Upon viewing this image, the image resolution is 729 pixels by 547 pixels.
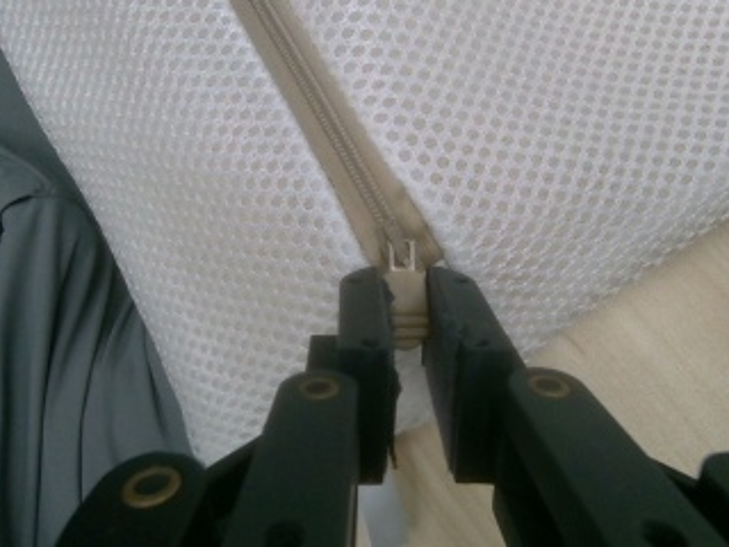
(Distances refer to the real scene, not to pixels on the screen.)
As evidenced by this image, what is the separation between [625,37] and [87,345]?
240 millimetres

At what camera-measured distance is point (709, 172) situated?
0.422 feet

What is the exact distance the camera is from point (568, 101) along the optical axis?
0.118 m

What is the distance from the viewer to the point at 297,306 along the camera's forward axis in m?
0.112

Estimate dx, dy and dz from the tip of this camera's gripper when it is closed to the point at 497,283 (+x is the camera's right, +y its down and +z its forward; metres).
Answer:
(0.024, -0.004, 0.004)

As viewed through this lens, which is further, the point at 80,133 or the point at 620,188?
the point at 80,133

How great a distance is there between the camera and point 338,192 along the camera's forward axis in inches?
4.31

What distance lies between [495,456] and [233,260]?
0.076 metres

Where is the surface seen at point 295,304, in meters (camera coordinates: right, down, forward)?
(-0.016, 0.007, 0.112)

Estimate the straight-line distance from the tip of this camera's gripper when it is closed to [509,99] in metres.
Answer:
0.055

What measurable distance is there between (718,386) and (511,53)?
0.104 m

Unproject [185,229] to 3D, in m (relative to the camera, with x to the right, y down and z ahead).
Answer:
(-0.047, -0.012, 0.130)

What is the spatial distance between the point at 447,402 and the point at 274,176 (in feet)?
0.213

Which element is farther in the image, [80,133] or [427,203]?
[80,133]

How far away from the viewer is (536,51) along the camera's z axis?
0.394 feet

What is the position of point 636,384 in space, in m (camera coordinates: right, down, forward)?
(0.075, 0.031, 0.138)

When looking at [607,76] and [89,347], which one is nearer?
[607,76]

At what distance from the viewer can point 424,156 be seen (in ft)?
0.416

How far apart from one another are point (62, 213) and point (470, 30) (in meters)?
0.213

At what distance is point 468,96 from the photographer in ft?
0.404

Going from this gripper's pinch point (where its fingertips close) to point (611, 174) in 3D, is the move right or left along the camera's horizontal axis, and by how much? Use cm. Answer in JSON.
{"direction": "right", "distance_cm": 5.9}

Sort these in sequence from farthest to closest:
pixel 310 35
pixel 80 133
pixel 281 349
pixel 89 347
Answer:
pixel 89 347 → pixel 80 133 → pixel 310 35 → pixel 281 349

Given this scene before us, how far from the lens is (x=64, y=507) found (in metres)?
0.208

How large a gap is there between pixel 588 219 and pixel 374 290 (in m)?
0.074

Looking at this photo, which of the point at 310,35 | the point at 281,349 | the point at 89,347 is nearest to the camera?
the point at 281,349

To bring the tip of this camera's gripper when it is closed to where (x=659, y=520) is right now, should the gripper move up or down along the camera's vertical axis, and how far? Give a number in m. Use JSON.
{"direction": "down", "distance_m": 0.017}

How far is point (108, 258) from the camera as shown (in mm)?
249
